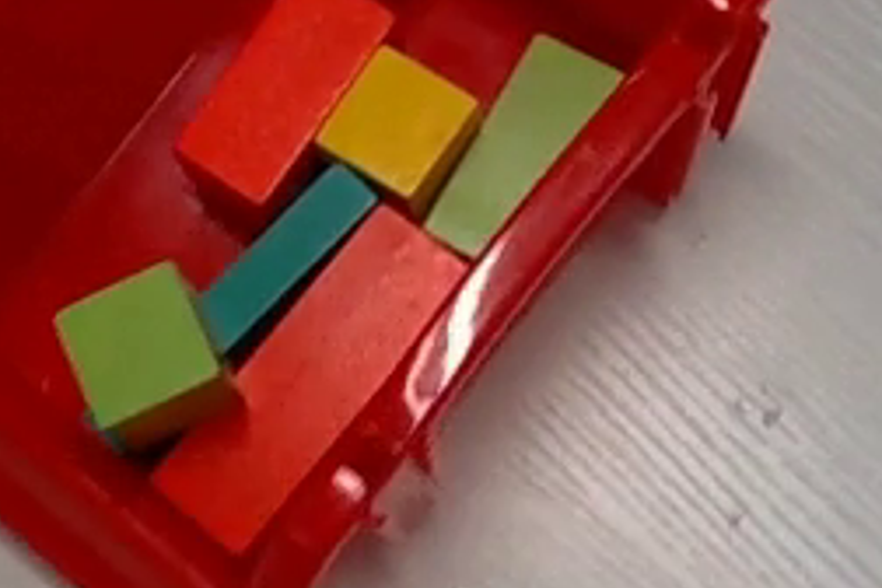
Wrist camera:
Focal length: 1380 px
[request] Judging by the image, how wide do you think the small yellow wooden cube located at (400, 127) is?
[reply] about 2.7 cm
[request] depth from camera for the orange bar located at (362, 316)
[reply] about 27.7 cm
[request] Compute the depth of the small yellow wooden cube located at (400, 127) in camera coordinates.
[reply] about 28.0 cm
